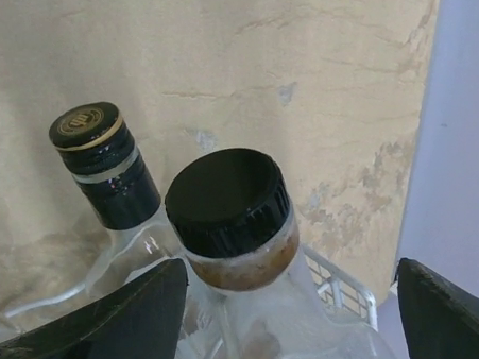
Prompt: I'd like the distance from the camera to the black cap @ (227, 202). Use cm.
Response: Approximately 10.2 cm.

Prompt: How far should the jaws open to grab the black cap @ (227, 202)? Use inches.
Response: Close to 1.0 in.

